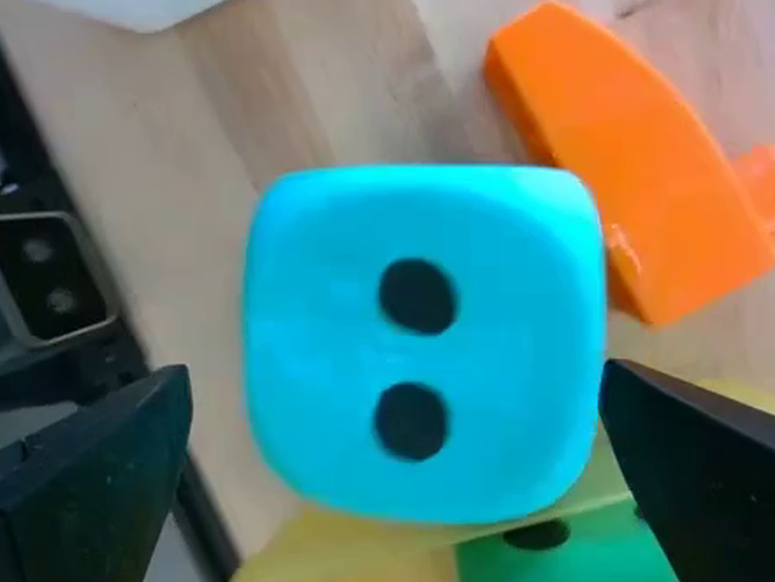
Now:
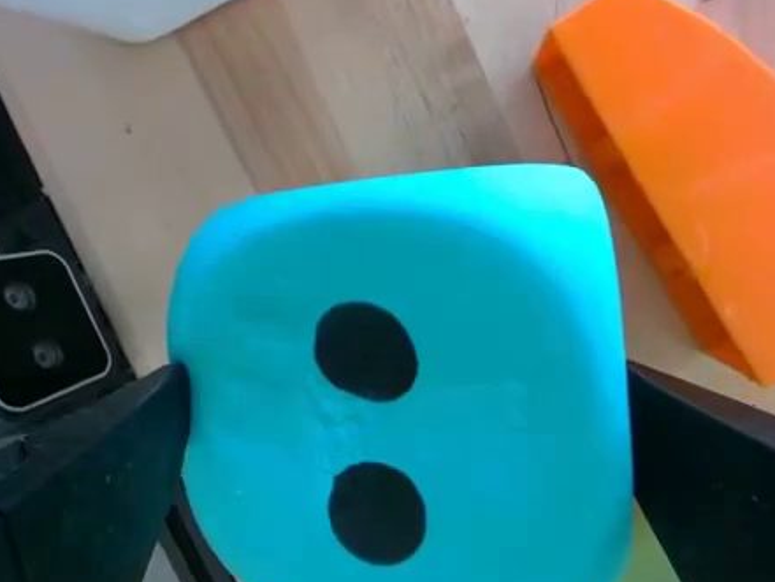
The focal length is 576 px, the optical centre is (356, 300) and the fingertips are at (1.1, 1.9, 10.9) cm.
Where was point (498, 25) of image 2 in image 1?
[451, 31]
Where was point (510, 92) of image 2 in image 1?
[461, 87]
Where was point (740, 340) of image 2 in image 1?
[638, 291]
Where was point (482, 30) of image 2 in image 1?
[439, 35]
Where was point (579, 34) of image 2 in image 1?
[514, 44]
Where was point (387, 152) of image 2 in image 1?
[357, 135]
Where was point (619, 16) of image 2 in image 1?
[546, 31]
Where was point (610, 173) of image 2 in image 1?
[543, 157]
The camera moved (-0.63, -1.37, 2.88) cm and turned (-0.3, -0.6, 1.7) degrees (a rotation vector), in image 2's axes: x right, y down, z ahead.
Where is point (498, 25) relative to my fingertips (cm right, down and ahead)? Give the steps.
Same point in image 1: (451, 31)
Lens distortion: small
Corrected for the turn = (451, 31) rotated by (0.3, 0.6, -1.7) degrees = (449, 24)
Disparity in x = 449 - 498 = -49 px
Pixels from centre = 449 - 356 = 93 px
Depth = (focal length * move right - pixels from centre * move ahead) / disparity = (576 * (-0.63) - 93 * 2.88) / (-49) = (-362.88 - 267.84) / (-49) = -630.72 / (-49) = 12.9 cm
Right of the camera = (x - centre x) * depth / focal length = (498 - 356) * 12.9 / 576 = 3.2 cm
Down from the camera = (y - centre y) * depth / focal length = (25 - 300) * 12.9 / 576 = -6.2 cm
From the fingertips = (right, down, depth) - fingertips = (3.2, -6.2, 12.9) - (1.1, 1.9, 10.9) = (2.1, -8.1, 2.0) cm
Would closing now pinch that exact spot? no
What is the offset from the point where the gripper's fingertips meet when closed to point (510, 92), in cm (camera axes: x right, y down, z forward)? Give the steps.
Same point in image 1: (461, 87)
Lens distortion: small
Corrected for the turn = (461, 87) rotated by (0.3, 0.6, -1.7) degrees = (461, 80)
Disparity in x = 461 - 510 = -49 px
Pixels from centre = 461 - 356 = 105 px
Depth = (focal length * move right - pixels from centre * move ahead) / disparity = (576 * (-0.63) - 105 * 2.88) / (-49) = (-362.88 - 302.4) / (-49) = -665.28 / (-49) = 13.6 cm
Right of the camera = (x - centre x) * depth / focal length = (510 - 356) * 13.6 / 576 = 3.6 cm
Down from the camera = (y - centre y) * depth / focal length = (92 - 300) * 13.6 / 576 = -4.9 cm
From the fingertips = (right, down, depth) - fingertips = (3.6, -4.9, 13.6) - (1.1, 1.9, 10.9) = (2.5, -6.8, 2.7) cm
Would closing now pinch that exact spot? no
